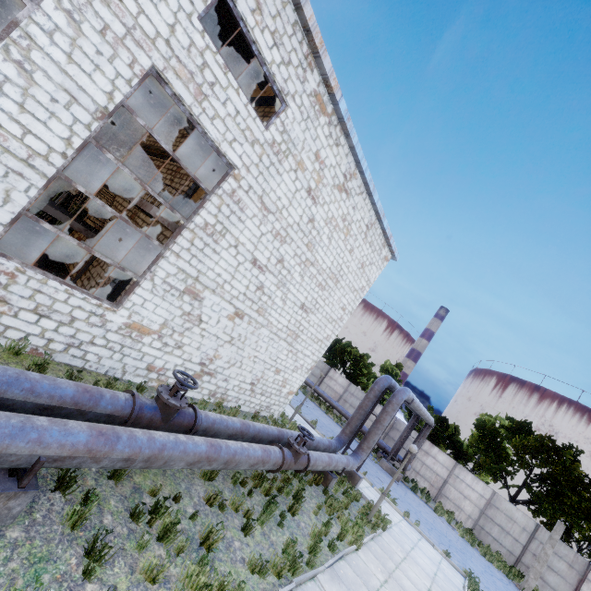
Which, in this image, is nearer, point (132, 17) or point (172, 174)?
point (132, 17)

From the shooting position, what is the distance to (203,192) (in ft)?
37.8

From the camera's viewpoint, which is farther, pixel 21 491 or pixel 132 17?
pixel 132 17

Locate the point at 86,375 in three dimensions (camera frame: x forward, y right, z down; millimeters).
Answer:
(7785, -5510, 2104)

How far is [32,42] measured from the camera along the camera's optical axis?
16.9 ft

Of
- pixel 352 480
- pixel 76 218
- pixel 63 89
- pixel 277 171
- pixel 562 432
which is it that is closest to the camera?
pixel 63 89

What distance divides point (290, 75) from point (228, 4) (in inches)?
85.8

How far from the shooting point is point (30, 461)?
3.58 metres

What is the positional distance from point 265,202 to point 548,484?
29800 mm

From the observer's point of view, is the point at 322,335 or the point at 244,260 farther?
the point at 322,335

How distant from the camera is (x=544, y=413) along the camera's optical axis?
7069 centimetres

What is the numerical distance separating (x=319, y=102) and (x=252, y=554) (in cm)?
1216

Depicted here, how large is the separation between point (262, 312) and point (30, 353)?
22.6ft

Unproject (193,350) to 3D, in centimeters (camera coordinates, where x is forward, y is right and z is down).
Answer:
(1018, -352, 189)

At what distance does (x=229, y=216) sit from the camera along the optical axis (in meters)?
9.04

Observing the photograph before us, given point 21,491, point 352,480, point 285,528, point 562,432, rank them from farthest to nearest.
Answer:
point 562,432 > point 352,480 > point 285,528 > point 21,491

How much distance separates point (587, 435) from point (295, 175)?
9144cm

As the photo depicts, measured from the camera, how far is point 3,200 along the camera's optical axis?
5.69 metres

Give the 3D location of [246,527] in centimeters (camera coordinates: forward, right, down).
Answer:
(642, -107, 505)

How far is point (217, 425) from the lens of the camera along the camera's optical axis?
7340 millimetres

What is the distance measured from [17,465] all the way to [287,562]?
17.0 feet

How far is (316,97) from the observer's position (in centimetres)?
938

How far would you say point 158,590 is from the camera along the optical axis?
4.23 meters
